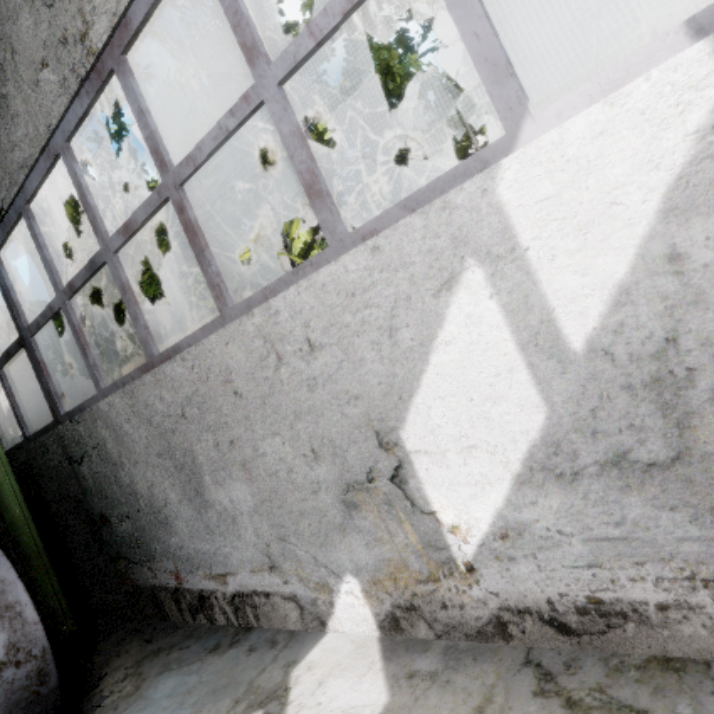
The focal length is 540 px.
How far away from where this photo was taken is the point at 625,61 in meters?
2.19

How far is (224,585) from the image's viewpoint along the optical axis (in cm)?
540

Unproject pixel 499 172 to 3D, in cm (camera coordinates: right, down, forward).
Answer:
(70, -92, 260)

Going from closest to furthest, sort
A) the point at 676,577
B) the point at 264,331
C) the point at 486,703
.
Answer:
1. the point at 676,577
2. the point at 486,703
3. the point at 264,331

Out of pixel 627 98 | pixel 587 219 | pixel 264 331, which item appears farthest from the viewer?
pixel 264 331

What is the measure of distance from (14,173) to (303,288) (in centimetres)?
426

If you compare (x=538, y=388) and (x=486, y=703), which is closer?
(x=538, y=388)

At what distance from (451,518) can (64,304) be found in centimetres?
482

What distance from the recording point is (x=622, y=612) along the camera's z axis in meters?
2.95

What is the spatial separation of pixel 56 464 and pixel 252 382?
14.9 feet

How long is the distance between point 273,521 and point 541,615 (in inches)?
87.4

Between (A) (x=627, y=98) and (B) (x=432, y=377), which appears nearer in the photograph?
(A) (x=627, y=98)

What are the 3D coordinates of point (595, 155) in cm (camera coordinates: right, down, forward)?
(105, -90, 233)

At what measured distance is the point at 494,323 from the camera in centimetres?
286

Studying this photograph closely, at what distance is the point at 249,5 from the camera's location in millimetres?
3328

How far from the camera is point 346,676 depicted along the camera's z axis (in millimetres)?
3895

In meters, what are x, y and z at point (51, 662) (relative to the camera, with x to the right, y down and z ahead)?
(-2.23, 2.20, 4.06)

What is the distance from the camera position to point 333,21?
291 cm

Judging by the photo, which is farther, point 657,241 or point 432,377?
point 432,377

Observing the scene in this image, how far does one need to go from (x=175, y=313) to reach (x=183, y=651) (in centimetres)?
1675

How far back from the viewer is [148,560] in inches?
247

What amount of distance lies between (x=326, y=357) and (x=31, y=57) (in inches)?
165

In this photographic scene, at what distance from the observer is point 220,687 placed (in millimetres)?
4475
